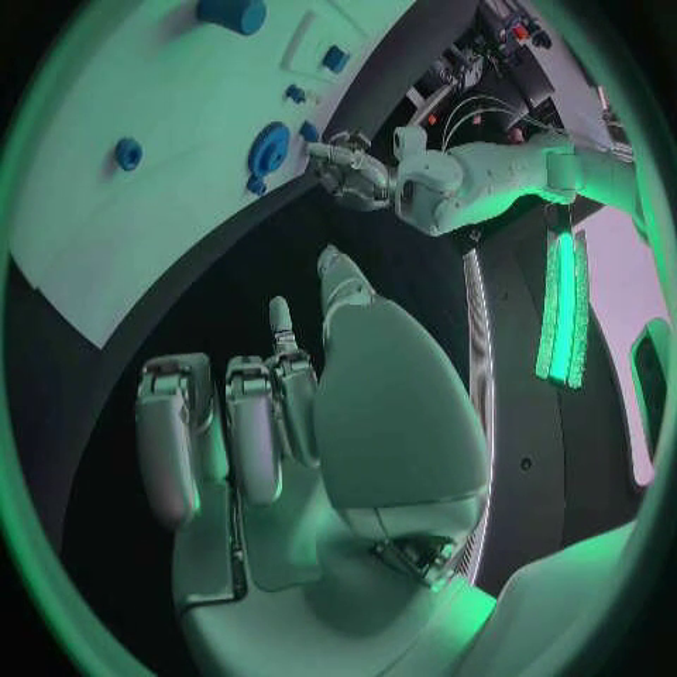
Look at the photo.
### Depth to the gear located at 270,145, please.
0.168 meters

### Tell me which of the point at 208,169 and the point at 312,140 is more distant from the lens.
The point at 312,140

### What depth does the camera see the point at 309,137 at?
0.213 meters

### Along the viewing direction, how far away is the point at 318,124?
0.230 meters

### Please tell me the depth of the point at 198,208 as seen from the camera.
0.152 meters

### Depth of the point at 203,195 from the viewer?
0.148 meters

### How much distance separates the camera from the point at 200,215?
0.164 meters

### Estimate how far the gear located at 270,145 lies from the point at 309,137 in the physical scene.
0.081 meters

